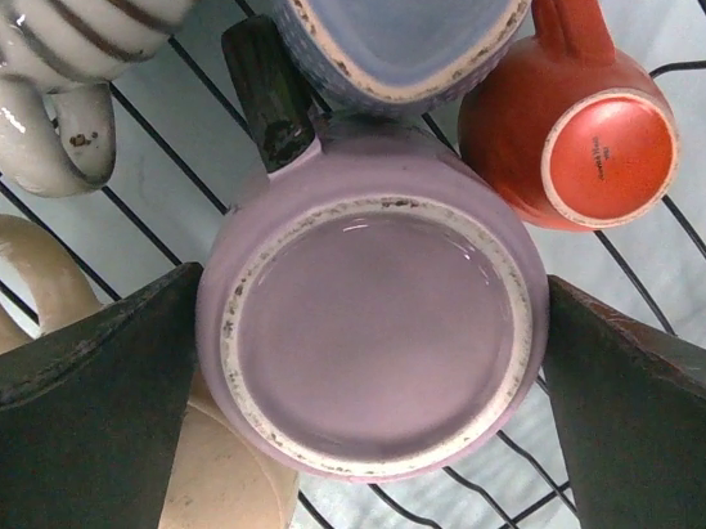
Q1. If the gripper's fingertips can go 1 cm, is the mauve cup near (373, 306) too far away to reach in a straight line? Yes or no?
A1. Yes.

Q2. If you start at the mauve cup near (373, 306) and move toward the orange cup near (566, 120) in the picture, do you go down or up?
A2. up

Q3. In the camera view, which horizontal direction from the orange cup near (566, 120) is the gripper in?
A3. left

